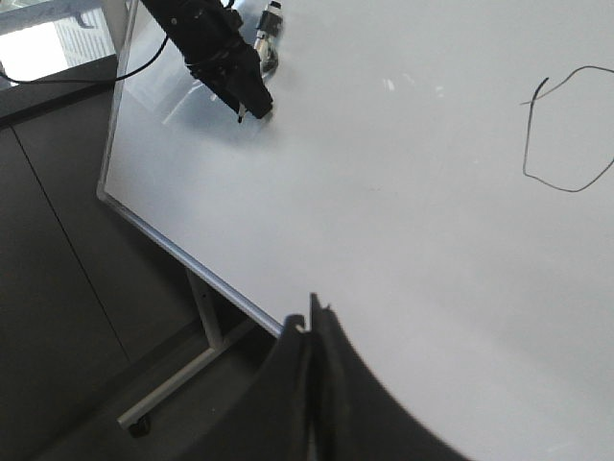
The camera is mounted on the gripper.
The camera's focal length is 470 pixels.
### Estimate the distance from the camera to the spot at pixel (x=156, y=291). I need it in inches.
47.1 inches

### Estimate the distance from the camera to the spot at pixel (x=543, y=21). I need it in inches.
14.3 inches

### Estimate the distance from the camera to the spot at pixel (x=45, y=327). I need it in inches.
39.8 inches

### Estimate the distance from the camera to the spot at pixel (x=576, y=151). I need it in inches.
13.8 inches

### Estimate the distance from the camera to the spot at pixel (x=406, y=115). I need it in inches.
17.4 inches

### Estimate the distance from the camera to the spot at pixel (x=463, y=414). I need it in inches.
16.4 inches

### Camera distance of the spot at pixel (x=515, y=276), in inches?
15.0 inches

